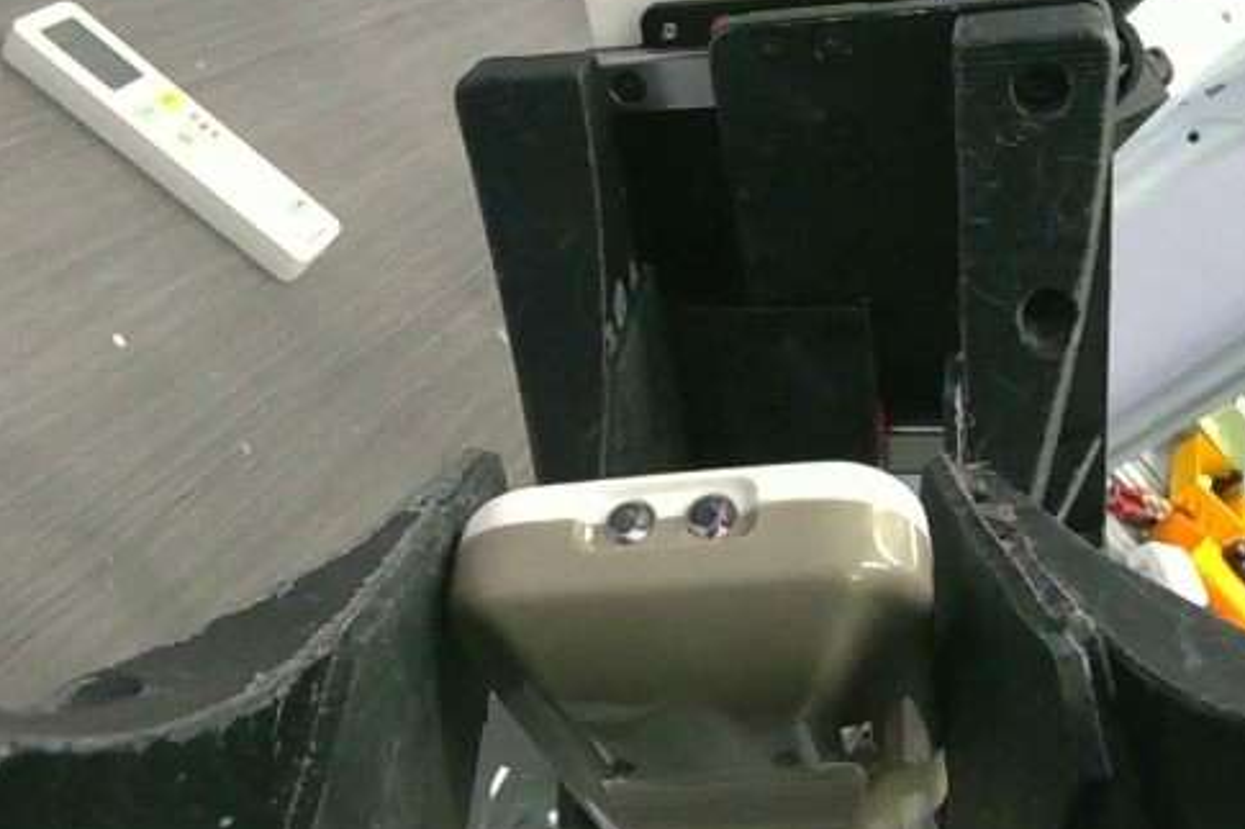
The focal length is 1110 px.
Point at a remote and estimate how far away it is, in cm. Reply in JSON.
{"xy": [65, 50], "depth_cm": 46.1}
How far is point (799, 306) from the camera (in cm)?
19.0
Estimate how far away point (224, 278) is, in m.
0.476
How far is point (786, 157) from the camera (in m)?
0.177
